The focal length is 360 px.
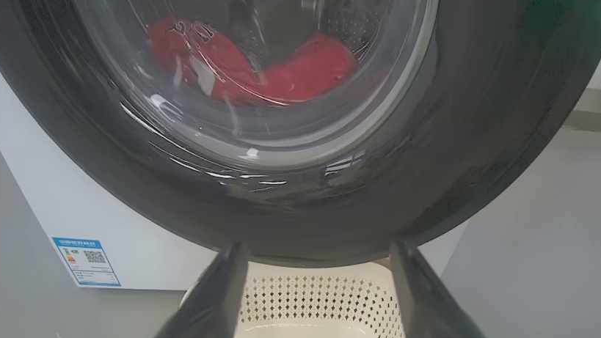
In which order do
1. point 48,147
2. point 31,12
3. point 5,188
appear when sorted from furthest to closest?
point 5,188 > point 48,147 > point 31,12

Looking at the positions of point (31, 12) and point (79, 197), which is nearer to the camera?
point (31, 12)

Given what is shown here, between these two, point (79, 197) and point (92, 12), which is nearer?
point (92, 12)

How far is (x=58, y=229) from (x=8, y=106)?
18.8cm

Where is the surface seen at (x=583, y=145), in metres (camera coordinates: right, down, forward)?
(0.837, -0.071, 1.021)

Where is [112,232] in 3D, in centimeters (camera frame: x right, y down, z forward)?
(-25.4, 8.7, 49.5)

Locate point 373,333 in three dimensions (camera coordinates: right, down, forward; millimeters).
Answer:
(110, 248, 523)

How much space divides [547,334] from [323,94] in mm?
529

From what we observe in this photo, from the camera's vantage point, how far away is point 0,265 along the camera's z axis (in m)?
0.63

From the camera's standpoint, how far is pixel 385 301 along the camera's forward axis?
497 mm

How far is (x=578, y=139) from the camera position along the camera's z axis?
3.438 feet

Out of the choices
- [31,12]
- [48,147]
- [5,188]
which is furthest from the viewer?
[5,188]

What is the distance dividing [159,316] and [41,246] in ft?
0.95

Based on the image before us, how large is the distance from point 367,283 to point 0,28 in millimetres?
484

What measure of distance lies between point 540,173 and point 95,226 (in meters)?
0.98

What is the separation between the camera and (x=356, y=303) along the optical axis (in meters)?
0.53

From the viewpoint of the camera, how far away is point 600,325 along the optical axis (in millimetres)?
558

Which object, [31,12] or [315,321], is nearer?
[31,12]

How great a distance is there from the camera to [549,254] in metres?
0.68

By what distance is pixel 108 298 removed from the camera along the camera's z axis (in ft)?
1.92

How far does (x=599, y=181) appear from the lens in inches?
34.67

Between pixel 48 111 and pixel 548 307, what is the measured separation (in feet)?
2.50

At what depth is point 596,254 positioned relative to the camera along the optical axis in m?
0.69
